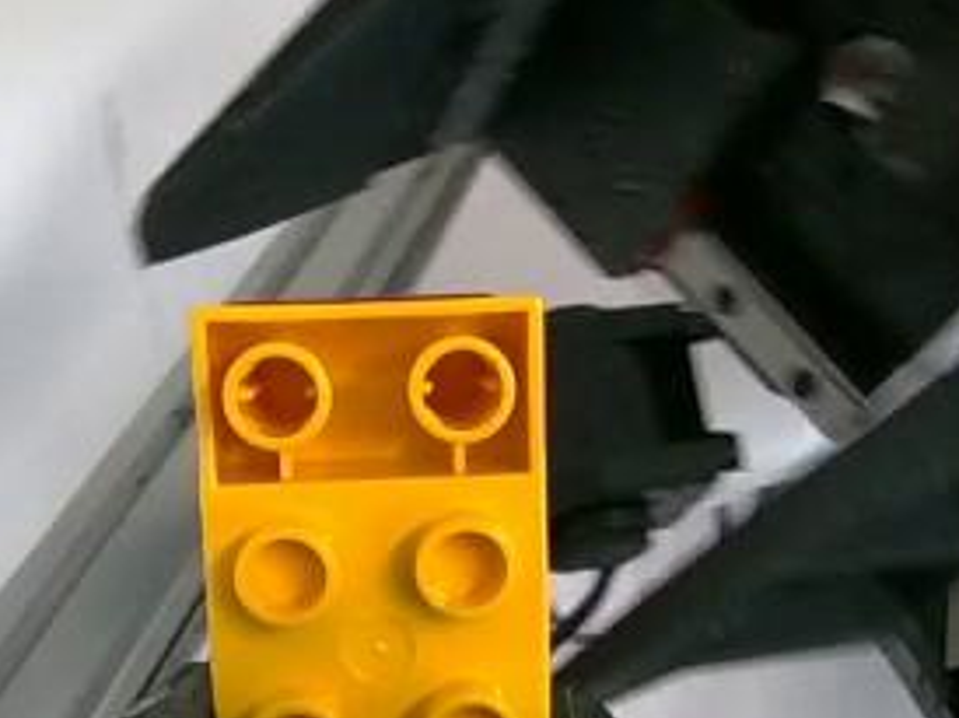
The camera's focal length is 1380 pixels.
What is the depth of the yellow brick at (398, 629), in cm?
13.2
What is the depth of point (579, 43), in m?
0.23
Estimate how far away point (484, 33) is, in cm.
22.1
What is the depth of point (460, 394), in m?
0.13
